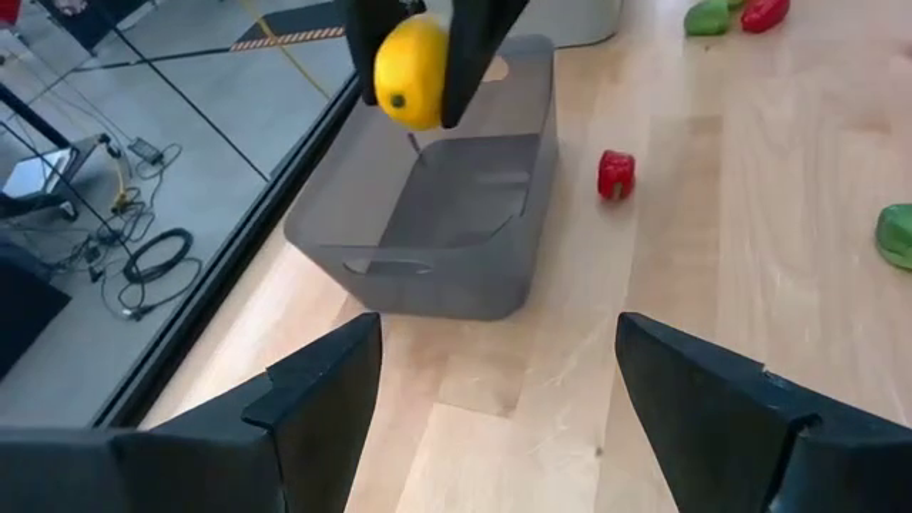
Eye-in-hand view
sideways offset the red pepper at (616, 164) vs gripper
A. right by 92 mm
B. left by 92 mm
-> A
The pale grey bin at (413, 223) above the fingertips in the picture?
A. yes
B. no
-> A
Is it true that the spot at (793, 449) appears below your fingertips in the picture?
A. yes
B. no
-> A
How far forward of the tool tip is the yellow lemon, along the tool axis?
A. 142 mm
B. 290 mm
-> A
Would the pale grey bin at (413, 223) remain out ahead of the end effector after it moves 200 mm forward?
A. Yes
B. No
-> A
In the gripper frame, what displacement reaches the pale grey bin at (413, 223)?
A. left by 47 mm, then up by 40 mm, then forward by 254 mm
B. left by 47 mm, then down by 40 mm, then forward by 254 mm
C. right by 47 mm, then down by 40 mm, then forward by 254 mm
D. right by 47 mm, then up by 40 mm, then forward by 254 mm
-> B
